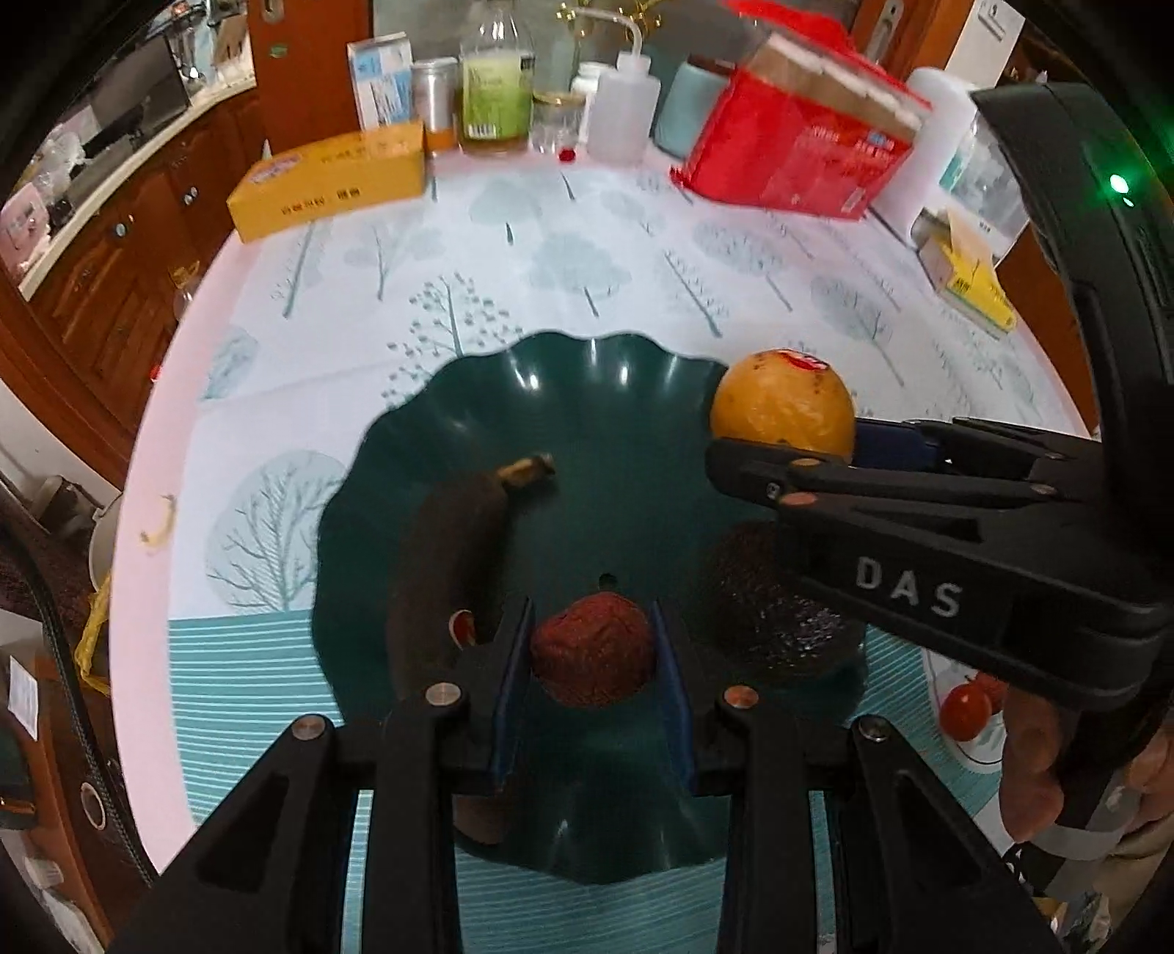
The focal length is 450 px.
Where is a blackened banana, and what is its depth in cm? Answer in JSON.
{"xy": [448, 566], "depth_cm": 15.2}
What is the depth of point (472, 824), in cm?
11.5
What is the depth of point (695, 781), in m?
0.065
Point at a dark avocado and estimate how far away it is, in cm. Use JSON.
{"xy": [778, 610], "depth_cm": 14.2}
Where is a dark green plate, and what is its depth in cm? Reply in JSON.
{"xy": [624, 412], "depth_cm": 21.8}
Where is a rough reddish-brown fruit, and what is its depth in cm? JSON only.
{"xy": [593, 650], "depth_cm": 10.3}
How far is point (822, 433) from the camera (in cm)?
12.1
